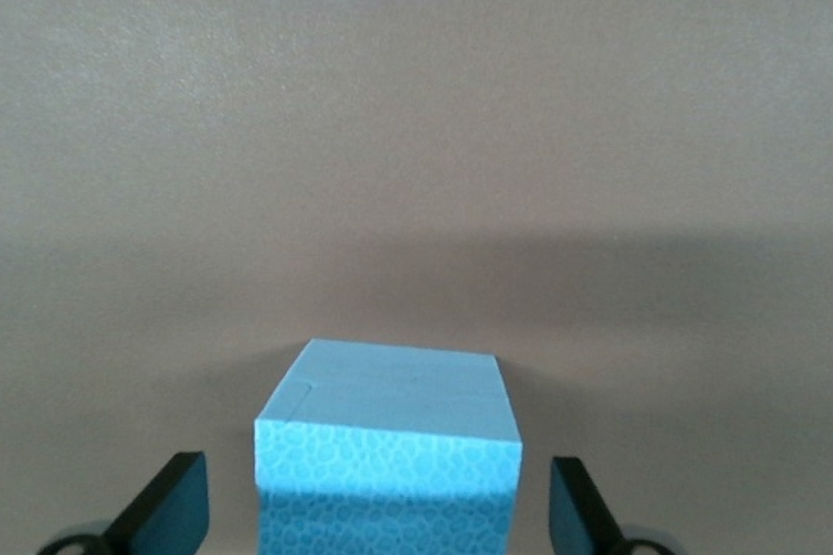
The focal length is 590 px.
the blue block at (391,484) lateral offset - right by 0.3 centimeters
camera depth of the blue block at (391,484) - 13.2 centimeters
